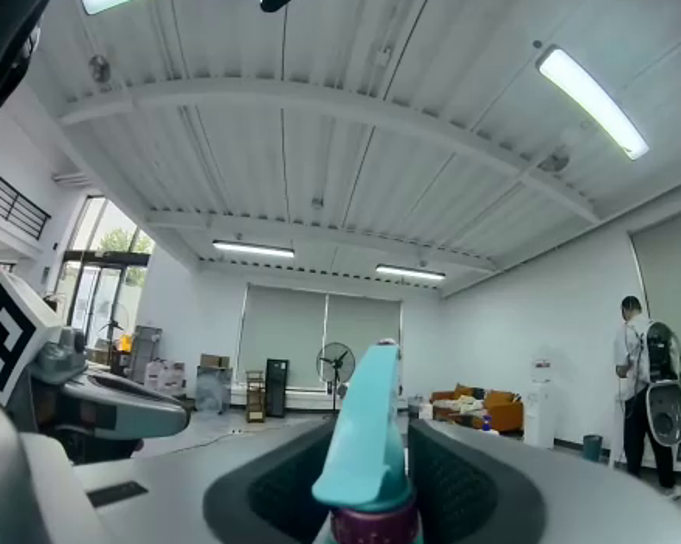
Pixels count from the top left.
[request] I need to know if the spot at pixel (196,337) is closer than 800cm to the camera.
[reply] Yes.
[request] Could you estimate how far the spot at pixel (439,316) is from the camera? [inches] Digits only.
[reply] 193.8
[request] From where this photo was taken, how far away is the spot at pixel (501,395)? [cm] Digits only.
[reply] 268.2
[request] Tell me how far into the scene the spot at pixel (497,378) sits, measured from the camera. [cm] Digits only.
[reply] 295.5
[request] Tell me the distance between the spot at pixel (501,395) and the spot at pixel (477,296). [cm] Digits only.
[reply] 188.1
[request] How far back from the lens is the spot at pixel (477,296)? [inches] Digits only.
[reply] 153.3
